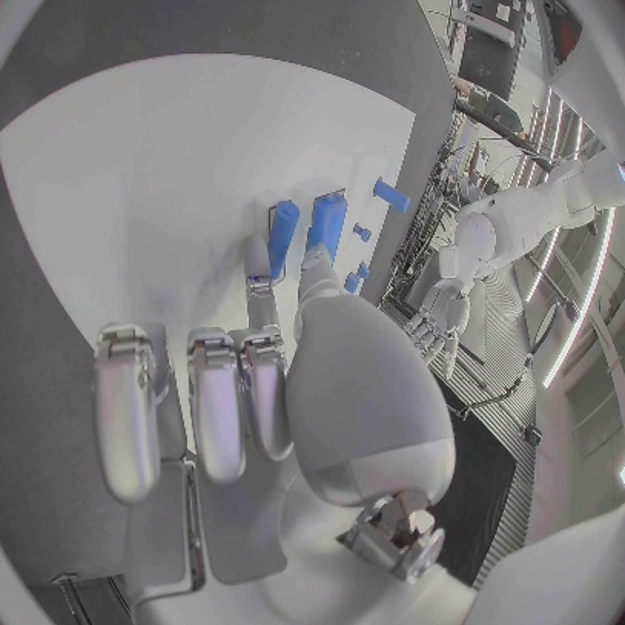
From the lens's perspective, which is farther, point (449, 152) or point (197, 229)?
point (449, 152)

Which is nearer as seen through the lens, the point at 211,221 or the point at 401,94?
the point at 211,221

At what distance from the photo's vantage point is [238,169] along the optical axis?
0.096 metres

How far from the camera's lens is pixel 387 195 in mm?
216

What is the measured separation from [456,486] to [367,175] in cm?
135.1

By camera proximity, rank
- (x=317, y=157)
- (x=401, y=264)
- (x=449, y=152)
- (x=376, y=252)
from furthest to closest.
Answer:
(x=401, y=264) → (x=449, y=152) → (x=376, y=252) → (x=317, y=157)

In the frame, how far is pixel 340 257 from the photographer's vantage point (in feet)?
0.821

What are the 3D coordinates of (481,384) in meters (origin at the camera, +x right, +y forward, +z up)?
(0.888, 0.858, -0.307)

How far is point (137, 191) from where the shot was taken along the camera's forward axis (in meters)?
0.062

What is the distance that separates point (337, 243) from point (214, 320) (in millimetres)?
105

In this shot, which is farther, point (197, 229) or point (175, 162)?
point (197, 229)

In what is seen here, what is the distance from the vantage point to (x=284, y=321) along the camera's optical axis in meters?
0.227

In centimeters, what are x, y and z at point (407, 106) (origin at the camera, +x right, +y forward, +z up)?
(13.1, 20.8, 21.9)

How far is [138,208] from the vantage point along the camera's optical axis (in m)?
0.065

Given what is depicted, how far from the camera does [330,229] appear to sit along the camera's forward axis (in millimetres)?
147

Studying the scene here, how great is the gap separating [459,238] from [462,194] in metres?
0.921

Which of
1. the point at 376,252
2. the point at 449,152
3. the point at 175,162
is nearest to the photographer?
the point at 175,162

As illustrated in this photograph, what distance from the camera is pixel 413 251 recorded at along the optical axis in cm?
75.6

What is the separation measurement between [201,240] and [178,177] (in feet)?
0.104

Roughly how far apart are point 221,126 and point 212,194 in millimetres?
28

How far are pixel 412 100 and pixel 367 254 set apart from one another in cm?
20.8

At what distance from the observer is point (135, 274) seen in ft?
0.253

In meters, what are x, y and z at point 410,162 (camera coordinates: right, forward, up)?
(0.182, 0.316, 0.218)
